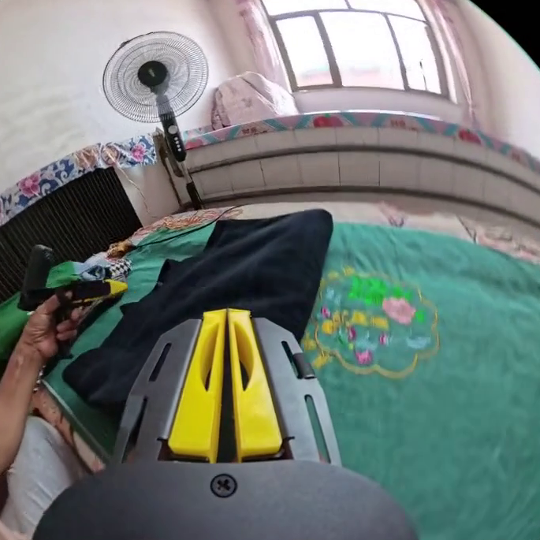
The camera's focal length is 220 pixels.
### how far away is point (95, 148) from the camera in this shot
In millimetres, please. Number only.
884

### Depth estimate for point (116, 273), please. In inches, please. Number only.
23.0

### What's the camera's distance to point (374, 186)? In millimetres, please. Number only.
1301

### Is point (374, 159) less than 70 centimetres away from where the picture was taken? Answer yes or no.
No

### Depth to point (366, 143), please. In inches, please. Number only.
46.3

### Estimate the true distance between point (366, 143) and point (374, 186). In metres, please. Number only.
0.260

